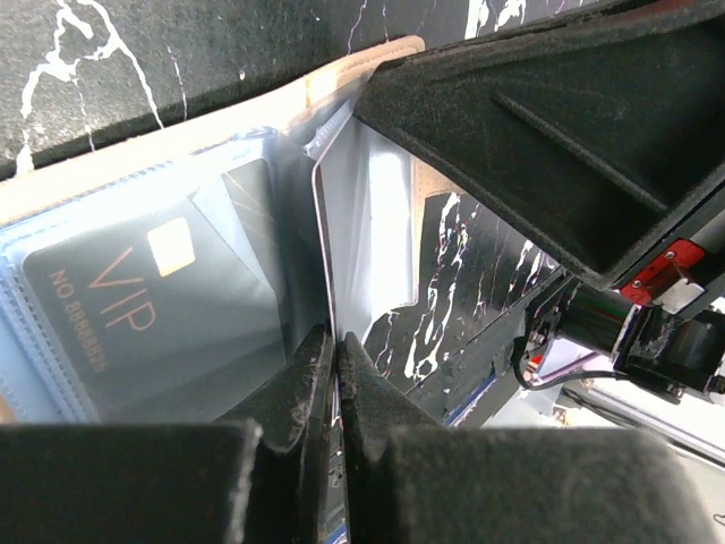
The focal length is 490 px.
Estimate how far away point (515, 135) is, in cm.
12.4
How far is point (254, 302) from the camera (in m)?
0.139
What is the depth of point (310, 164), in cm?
13.2
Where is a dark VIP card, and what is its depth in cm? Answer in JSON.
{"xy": [158, 306], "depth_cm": 11.6}
